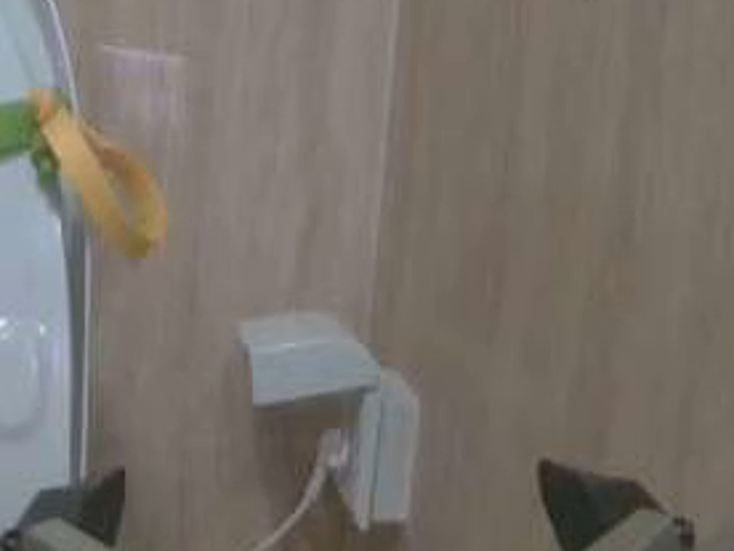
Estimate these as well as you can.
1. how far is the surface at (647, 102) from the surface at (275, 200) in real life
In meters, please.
About 0.461 meters.
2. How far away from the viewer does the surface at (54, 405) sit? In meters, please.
I'd say 0.465 meters.
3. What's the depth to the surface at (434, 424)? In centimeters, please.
The depth is 74.4 centimeters.
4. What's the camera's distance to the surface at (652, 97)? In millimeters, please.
Close to 490 millimeters.
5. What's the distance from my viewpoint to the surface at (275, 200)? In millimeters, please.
Estimated at 879 millimeters.
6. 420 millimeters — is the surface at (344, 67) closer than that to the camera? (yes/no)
no
